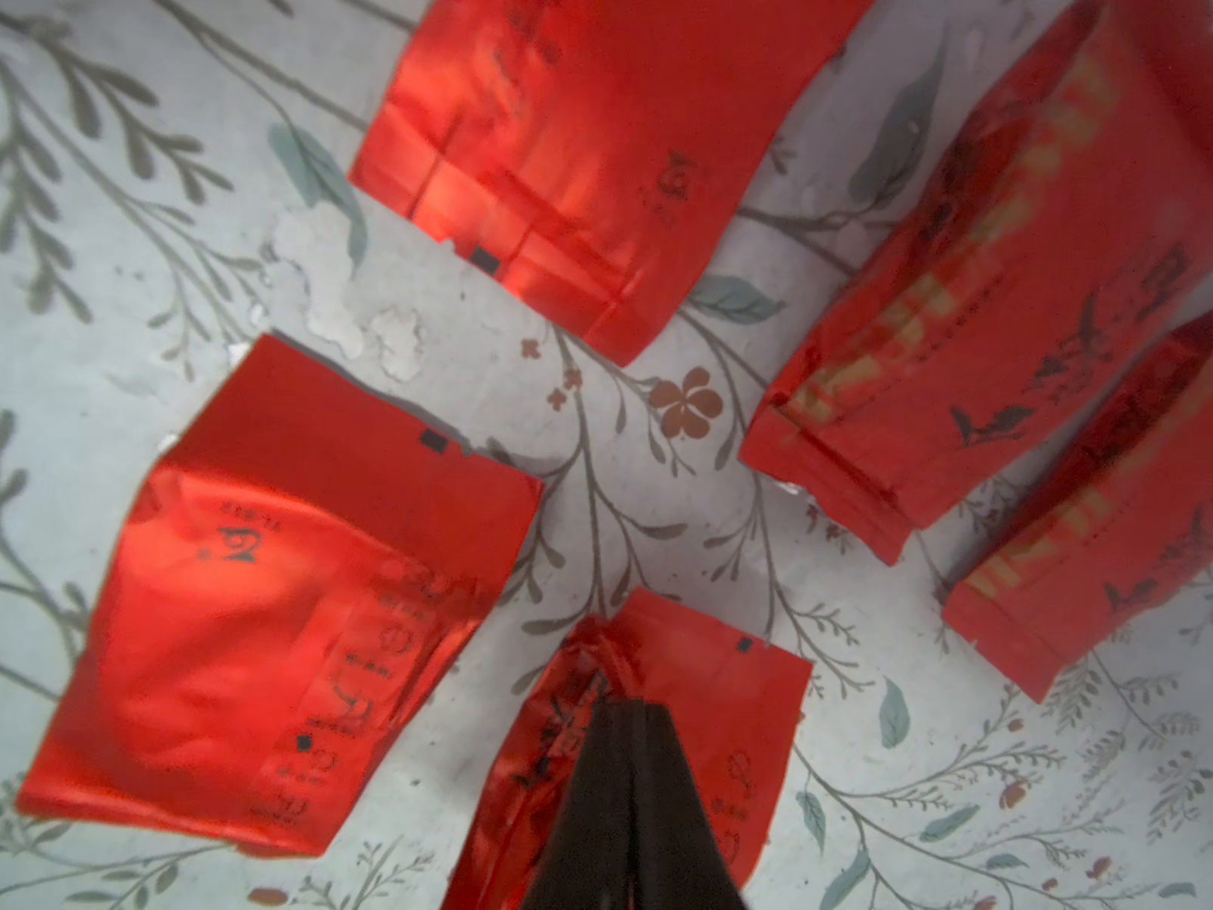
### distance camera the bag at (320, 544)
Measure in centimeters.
8.4 centimeters from the camera.

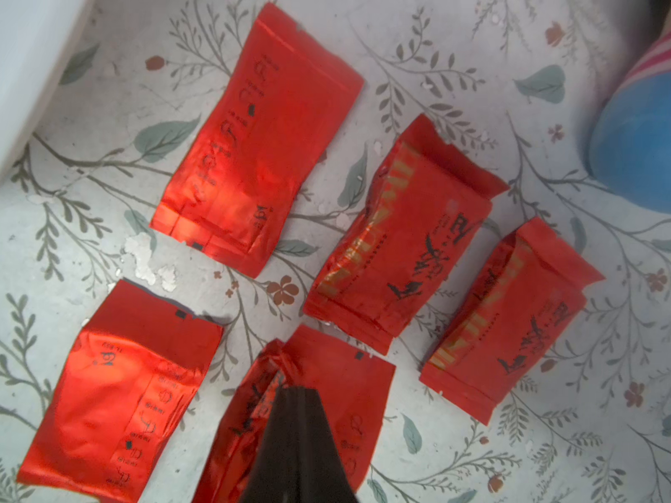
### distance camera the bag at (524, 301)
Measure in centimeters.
15.5 centimeters from the camera.

